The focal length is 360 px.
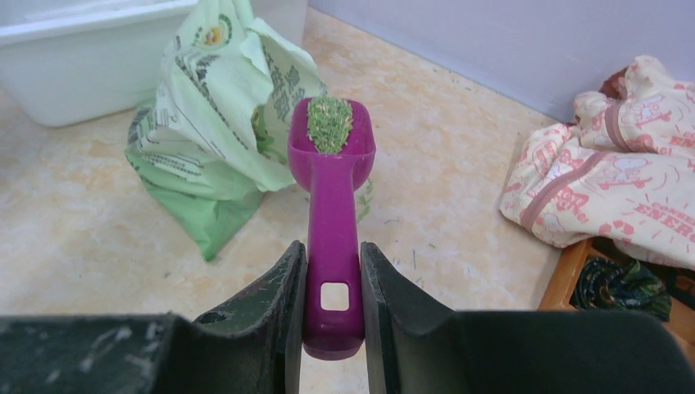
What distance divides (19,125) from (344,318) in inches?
21.52

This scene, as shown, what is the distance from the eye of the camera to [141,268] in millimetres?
371

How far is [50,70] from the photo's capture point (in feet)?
1.24

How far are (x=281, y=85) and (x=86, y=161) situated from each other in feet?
0.94

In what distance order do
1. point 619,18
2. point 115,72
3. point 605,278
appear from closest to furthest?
1. point 605,278
2. point 115,72
3. point 619,18

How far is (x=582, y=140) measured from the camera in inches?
18.69

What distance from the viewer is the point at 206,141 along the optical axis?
1.048 ft

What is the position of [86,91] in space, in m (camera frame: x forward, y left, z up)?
(0.420, 0.313, 0.129)

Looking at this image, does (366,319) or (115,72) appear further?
(115,72)

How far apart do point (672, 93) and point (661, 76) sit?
0.03 metres

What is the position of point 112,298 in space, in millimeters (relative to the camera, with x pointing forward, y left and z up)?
(351, 235, -99)

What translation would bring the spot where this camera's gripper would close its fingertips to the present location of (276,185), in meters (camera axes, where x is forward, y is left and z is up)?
(0.185, 0.063, 0.033)

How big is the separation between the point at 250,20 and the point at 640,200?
41.9cm

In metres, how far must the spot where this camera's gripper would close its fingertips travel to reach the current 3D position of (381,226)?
0.29

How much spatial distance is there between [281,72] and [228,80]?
2.32 inches

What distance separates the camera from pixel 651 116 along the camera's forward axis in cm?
42.2

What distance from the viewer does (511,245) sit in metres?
0.45

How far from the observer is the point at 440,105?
0.58 meters

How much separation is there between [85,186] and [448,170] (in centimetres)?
46.2

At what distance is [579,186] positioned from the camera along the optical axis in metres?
0.40

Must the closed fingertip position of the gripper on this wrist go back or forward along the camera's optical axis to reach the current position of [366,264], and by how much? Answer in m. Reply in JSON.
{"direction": "back", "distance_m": 0.031}

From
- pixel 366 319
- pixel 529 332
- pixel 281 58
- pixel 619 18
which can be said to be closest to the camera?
pixel 529 332

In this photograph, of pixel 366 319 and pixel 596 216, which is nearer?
pixel 366 319

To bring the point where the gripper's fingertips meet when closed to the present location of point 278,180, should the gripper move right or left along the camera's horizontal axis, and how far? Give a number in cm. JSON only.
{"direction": "left", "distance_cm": 6.3}

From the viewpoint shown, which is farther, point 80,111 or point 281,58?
point 80,111

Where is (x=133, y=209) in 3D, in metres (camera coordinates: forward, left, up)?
(0.405, 0.247, -0.012)

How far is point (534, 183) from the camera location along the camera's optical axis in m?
0.43
